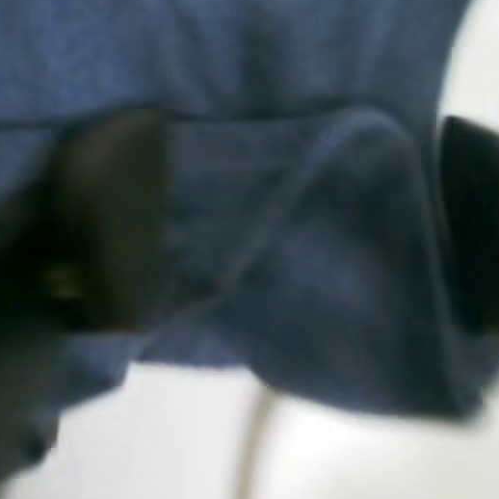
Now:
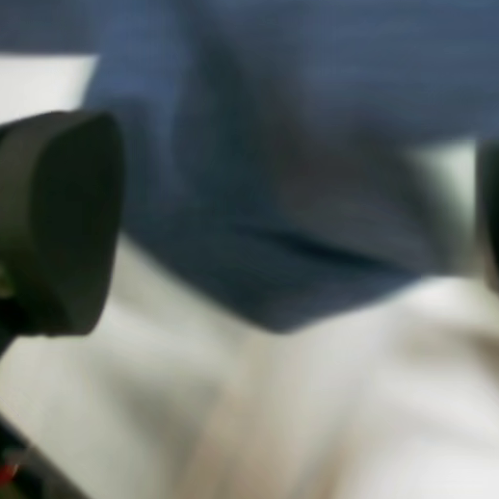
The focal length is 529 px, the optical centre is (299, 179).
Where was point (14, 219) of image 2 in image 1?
on the gripper
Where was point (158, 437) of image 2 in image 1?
out of view
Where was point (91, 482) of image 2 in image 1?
out of view
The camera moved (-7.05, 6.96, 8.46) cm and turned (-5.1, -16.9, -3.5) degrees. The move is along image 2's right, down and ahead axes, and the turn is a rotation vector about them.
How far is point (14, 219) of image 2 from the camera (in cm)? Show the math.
Same point in image 1: it moves with the camera, so can't triangulate
Depth ~ 7.0 cm
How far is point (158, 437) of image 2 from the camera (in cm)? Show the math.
Same point in image 1: out of view, so can't triangulate
Depth ~ 20.8 cm
